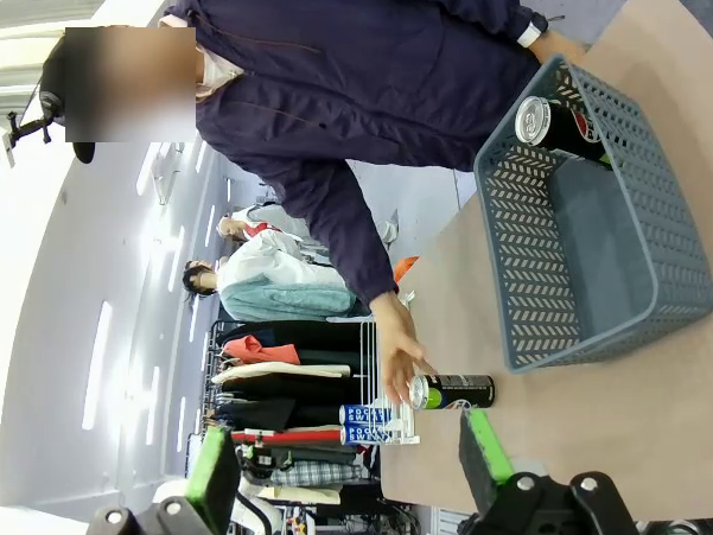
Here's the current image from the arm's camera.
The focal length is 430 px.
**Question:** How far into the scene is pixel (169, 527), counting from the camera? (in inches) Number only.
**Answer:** 3.1

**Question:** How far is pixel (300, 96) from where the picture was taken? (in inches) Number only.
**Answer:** 23.5

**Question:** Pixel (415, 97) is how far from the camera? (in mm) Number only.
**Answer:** 603

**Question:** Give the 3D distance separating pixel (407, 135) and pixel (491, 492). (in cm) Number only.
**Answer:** 61.9

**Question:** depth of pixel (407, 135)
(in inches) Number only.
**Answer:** 25.8

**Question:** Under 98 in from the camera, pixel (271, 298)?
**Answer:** Yep.

